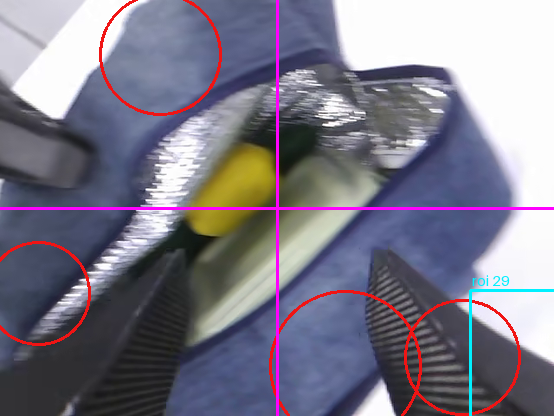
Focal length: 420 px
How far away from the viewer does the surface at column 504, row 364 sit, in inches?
2.7
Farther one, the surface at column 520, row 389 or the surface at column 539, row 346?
surface at column 539, row 346
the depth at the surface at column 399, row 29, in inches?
14.9
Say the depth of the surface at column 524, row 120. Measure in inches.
11.8
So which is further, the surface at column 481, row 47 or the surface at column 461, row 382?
surface at column 481, row 47
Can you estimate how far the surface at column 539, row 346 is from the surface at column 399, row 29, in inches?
10.7
